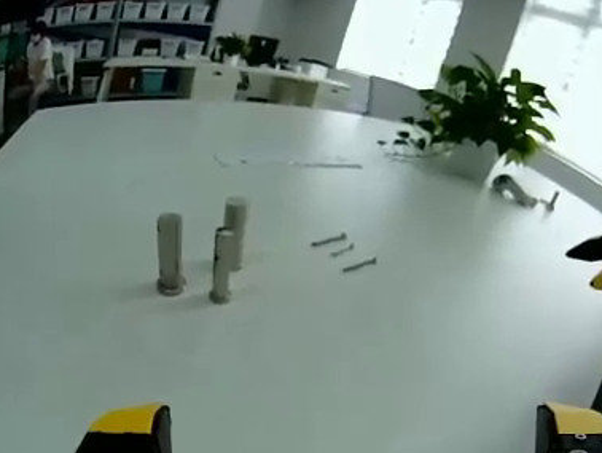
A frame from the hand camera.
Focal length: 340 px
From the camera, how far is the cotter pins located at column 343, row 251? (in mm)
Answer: The depth is 375 mm.
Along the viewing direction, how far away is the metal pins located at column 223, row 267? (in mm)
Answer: It's about 252 mm away.
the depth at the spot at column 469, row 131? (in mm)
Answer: 806 mm or so.
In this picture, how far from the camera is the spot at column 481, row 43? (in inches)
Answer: Looks like 92.4 in.
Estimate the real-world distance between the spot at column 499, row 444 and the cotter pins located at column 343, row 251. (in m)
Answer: Around 0.255 m.
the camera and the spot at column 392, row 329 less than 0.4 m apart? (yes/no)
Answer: yes
